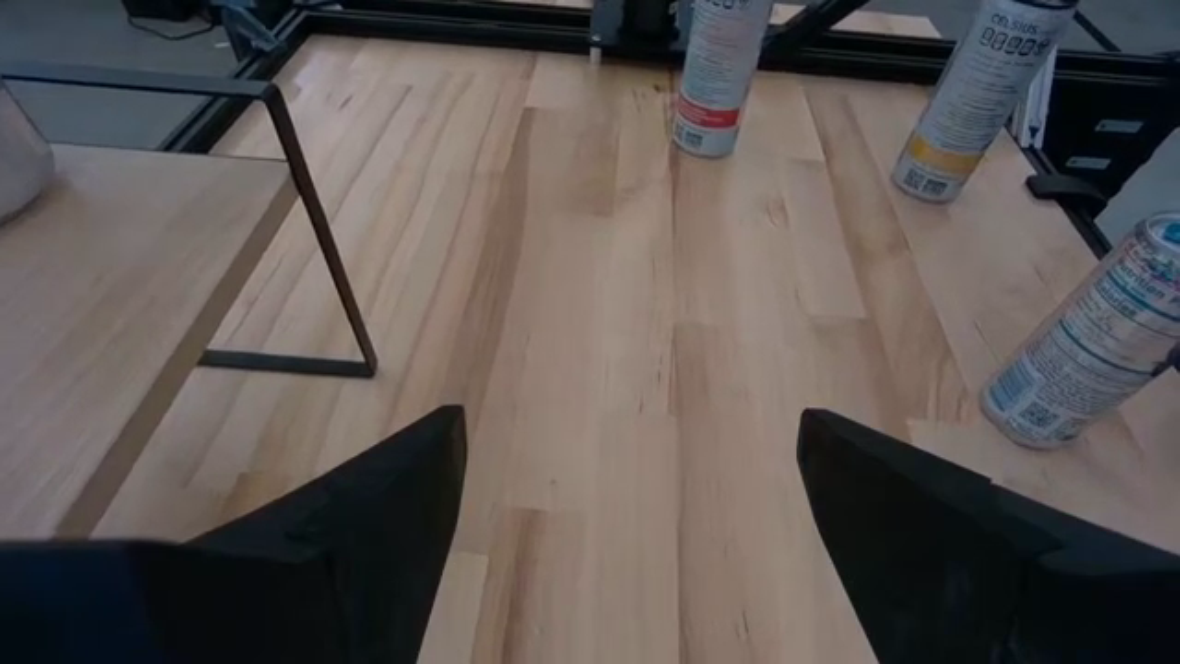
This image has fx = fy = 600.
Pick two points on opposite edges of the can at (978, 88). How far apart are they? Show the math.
Real size: about 5.6 cm
Opposite edges: (947, 68), (1012, 109)
Size in pixels = sqrt((1012 - 947)^2 + (109 - 68)^2) = 77 px
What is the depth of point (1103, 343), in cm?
28.8
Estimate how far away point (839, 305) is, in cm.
41.8
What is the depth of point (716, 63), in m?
0.461
